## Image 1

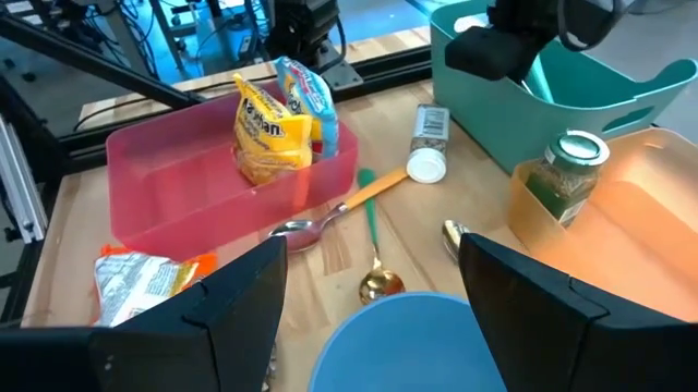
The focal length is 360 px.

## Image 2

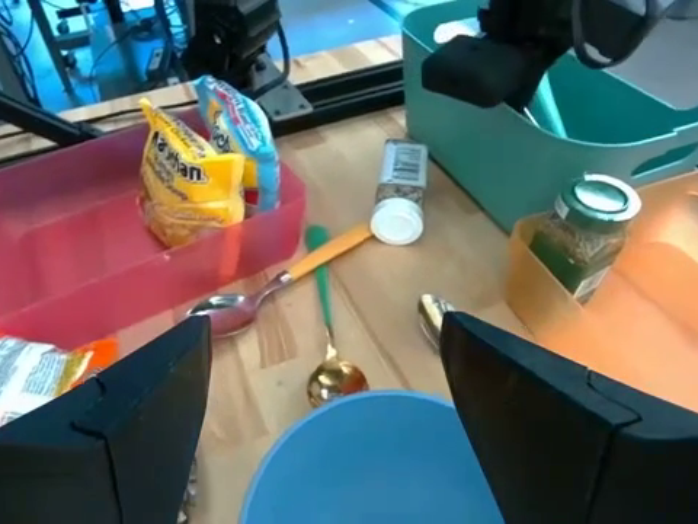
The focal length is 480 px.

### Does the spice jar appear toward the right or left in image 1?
right

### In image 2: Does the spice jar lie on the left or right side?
right

